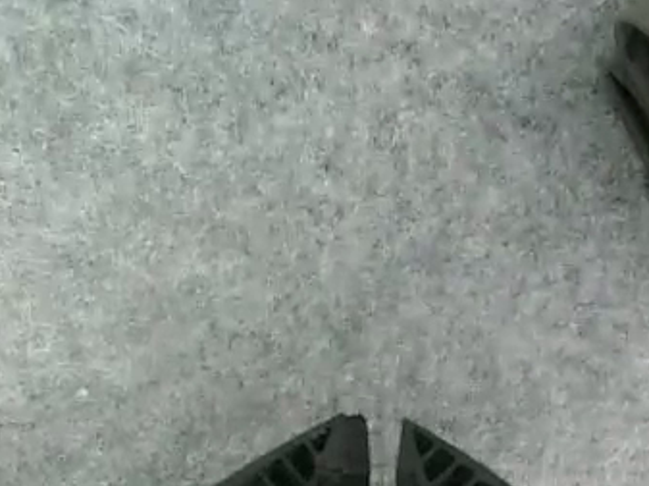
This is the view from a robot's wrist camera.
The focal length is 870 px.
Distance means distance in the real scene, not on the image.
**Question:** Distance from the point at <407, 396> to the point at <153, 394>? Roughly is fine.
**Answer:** ~7 centimeters

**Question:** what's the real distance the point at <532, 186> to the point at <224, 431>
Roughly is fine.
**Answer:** ~11 centimeters

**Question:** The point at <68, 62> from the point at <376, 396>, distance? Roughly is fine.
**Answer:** ~12 centimeters

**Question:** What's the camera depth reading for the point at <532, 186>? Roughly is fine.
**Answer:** ~24 centimeters

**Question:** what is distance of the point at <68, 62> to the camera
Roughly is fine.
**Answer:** ~23 centimeters

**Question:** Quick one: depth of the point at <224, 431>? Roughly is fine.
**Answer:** ~24 centimeters

